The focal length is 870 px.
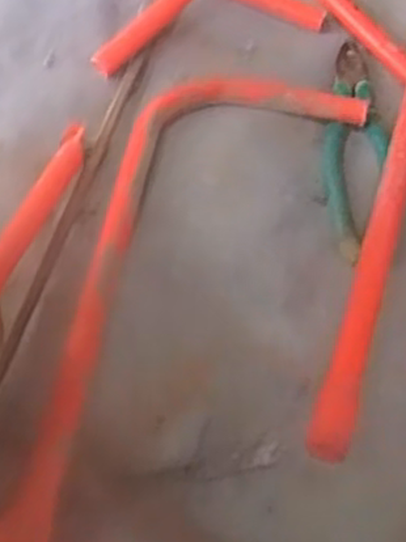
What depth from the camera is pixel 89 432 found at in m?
0.576

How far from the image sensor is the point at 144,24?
70.9 cm

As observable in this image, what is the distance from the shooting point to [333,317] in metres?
0.632

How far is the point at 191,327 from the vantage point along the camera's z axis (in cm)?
60.4

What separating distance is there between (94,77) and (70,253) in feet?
0.521

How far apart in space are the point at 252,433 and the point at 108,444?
0.093 m

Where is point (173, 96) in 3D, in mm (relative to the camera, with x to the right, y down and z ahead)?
(-23, -142, 695)

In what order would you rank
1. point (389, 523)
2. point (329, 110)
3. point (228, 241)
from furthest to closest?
point (329, 110), point (228, 241), point (389, 523)

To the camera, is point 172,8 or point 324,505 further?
point 172,8

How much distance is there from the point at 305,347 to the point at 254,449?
8.0 cm

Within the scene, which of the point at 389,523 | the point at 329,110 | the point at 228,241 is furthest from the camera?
the point at 329,110

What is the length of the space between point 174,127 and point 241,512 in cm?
29.1

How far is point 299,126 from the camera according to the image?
2.324 feet

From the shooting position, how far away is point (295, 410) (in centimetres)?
59.2

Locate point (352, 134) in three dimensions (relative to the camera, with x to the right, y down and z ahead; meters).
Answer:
(0.123, -0.113, 0.719)

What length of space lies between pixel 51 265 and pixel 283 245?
17.0cm

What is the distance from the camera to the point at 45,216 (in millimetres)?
641

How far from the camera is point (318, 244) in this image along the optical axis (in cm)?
66.4

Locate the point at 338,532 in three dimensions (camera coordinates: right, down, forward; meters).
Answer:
(0.080, 0.154, 0.560)

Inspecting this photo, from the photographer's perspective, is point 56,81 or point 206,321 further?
point 56,81

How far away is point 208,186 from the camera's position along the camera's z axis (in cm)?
65.9

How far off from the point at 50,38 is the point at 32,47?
0.018 m
